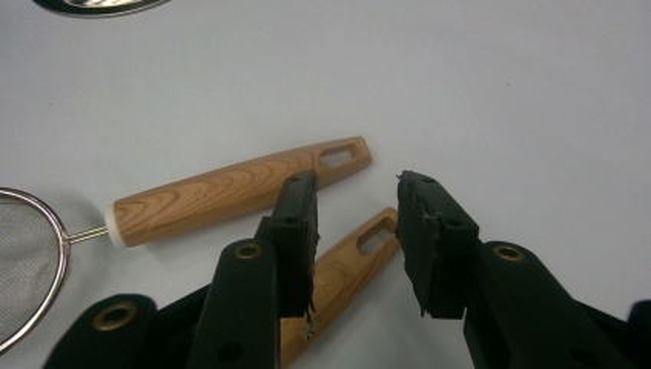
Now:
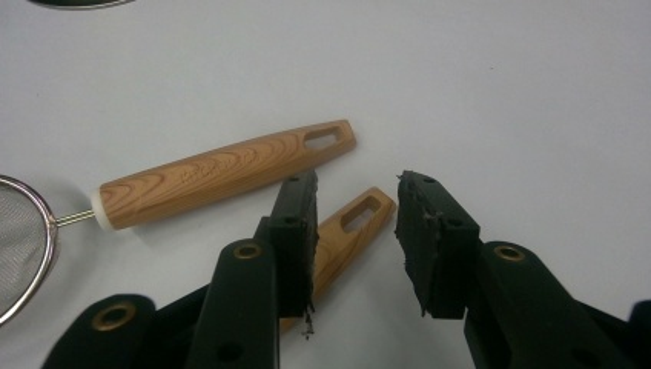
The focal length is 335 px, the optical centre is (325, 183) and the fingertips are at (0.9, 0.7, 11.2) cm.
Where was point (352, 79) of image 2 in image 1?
[366, 93]
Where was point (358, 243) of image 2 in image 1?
[375, 266]
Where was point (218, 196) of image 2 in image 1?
[232, 213]
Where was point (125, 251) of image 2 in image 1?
[137, 268]
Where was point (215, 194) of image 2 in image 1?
[229, 212]
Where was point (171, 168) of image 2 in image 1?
[185, 185]
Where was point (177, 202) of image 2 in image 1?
[191, 220]
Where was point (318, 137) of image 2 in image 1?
[332, 154]
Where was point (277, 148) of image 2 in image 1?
[292, 165]
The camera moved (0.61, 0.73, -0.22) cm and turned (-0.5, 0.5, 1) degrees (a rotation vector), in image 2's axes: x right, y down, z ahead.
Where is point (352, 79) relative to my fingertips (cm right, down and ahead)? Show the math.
Match in image 1: (366, 93)
Lens distortion: small
Corrected for the turn = (366, 93) rotated by (0.5, -0.5, -1) degrees = (362, 89)
Shift in x = 362 − 352 = 10 px
Pixels from centre = 362 − 325 = 37 px
Depth = (focal length × move right − pixels from centre × move ahead) / shift = (335 × 0.61 − 37 × (-0.22)) / 10 = (204.35 − (-8.14)) / 10 = 212.49 / 10 = 21.2 cm
Right of the camera = (x − centre x) × depth / focal length = (352 − 325) × 21.2 / 335 = 1.7 cm
Down from the camera = (y − centre y) × depth / focal length = (79 − 183) × 21.2 / 335 = -6.6 cm
Offset = (right, down, depth) − fingertips = (1.7, -6.6, 21.2) − (0.9, 0.7, 11.2) = (0.8, -7.3, 10.0) cm
Would closing now pinch that exact spot? no
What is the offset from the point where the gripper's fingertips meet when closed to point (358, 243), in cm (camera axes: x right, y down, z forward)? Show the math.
Match in image 1: (375, 266)
Lens distortion: small
Corrected for the turn = (375, 266) rotated by (0.5, -0.5, -1) degrees = (373, 262)
Shift in y = 262 − 243 = 19 px
Pixels from centre = 262 − 183 = 79 px
Depth = (focal length × move down − pixels from centre × move ahead) / shift = (335 × 0.73 − 79 × (-0.22)) / 19 = (244.55 − (-17.38)) / 19 = 261.93 / 19 = 13.8 cm
Right of the camera = (x − centre x) × depth / focal length = (358 − 325) × 13.8 / 335 = 1.4 cm
Down from the camera = (y − centre y) × depth / focal length = (243 − 183) × 13.8 / 335 = 2.5 cm
Offset = (right, down, depth) − fingertips = (1.4, 2.5, 13.8) − (0.9, 0.7, 11.2) = (0.5, 1.8, 2.6) cm
Would closing now pinch that exact spot? no
